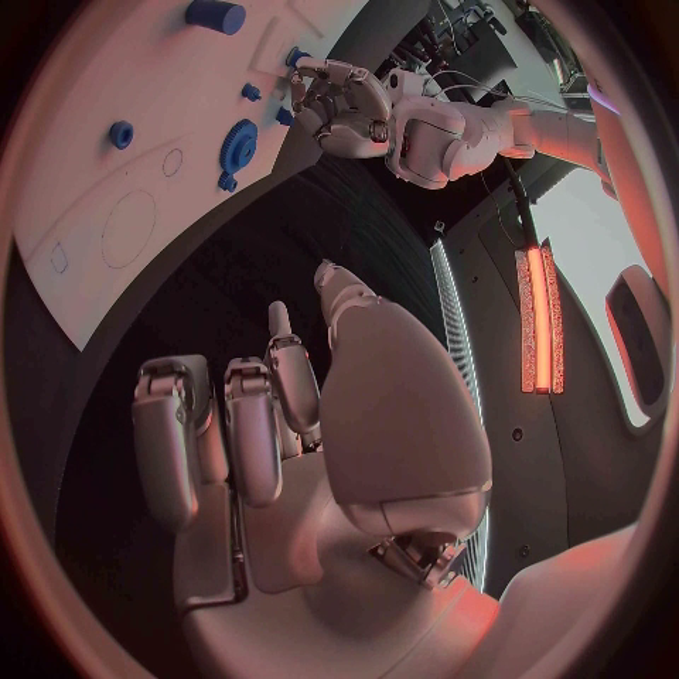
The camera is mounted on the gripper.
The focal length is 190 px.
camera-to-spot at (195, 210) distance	19cm
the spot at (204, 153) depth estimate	14cm
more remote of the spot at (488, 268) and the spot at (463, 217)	The spot at (463, 217)
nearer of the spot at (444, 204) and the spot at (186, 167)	The spot at (186, 167)
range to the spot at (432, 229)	246cm
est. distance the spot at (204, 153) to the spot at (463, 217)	324cm
